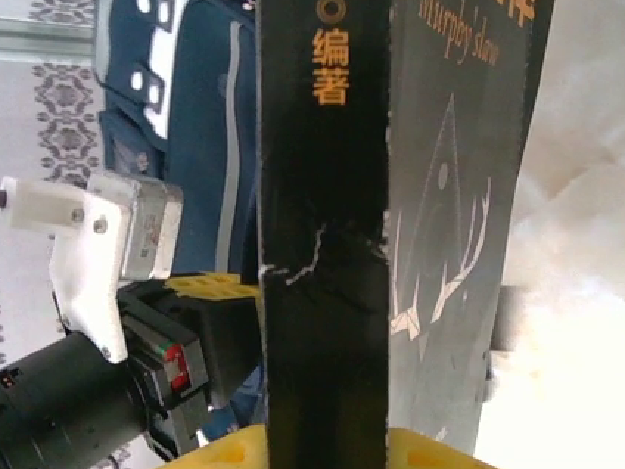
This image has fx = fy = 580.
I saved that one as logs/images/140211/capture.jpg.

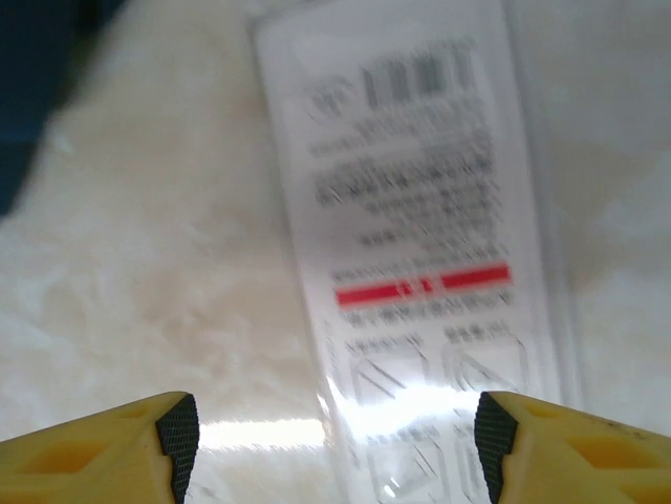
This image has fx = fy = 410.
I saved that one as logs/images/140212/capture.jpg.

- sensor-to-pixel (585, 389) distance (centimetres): 13.5
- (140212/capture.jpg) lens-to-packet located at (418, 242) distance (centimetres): 13.9
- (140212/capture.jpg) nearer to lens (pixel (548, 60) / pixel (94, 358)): pixel (548, 60)
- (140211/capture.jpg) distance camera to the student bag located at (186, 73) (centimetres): 39.0
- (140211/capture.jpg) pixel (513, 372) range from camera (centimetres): 25.4
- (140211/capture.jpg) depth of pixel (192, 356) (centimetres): 23.7
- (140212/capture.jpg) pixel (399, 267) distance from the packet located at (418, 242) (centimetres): 1.1
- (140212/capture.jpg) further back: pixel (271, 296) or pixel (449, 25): pixel (271, 296)
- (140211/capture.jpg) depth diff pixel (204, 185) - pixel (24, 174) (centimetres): -35.1
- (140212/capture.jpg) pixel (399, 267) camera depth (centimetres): 14.1
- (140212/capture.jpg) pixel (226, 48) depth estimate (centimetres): 14.1
